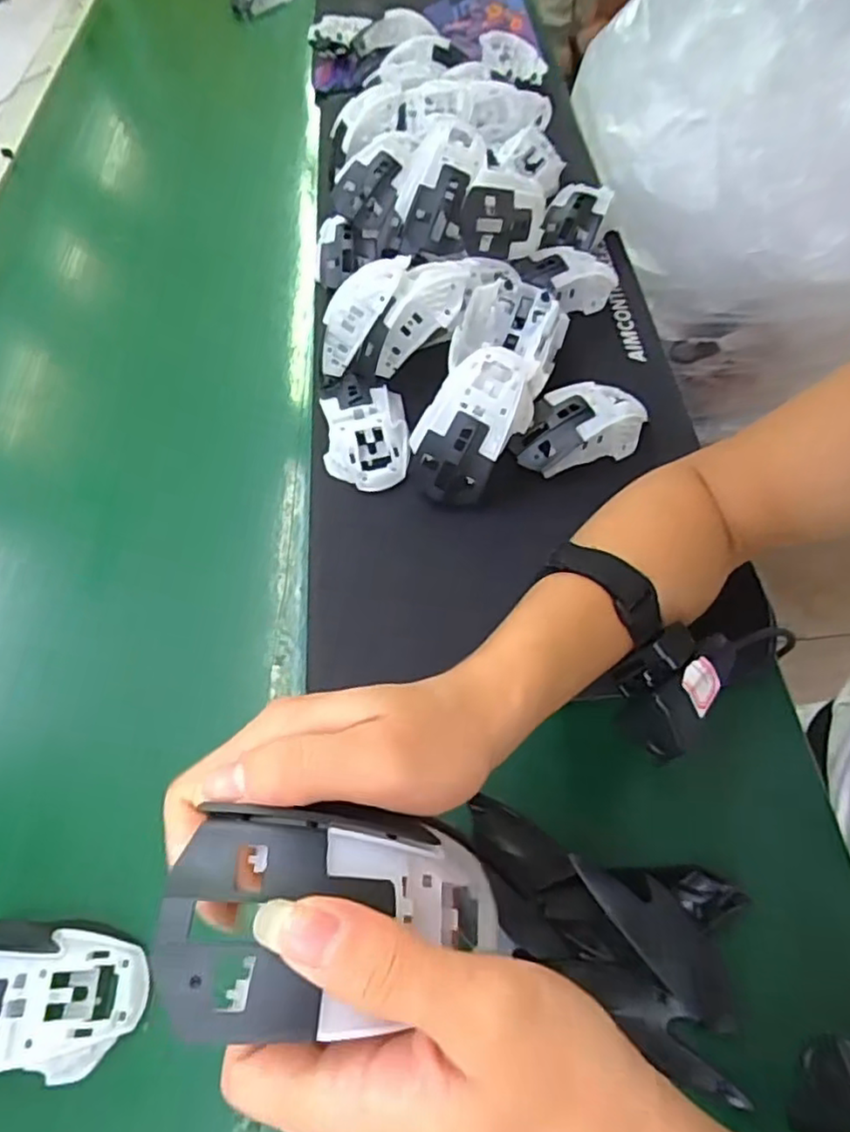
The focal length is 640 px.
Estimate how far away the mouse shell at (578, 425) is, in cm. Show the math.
Opposite edges: (509, 444), (646, 410)
Physical size: about 10.7 cm
Apparent size = sqrt((646 - 509)^2 + (444 - 410)^2) = 141 px
Distance from the camera = focal length * physical size / apparent size = 640 * 10.7 / 141 = 48.6 cm
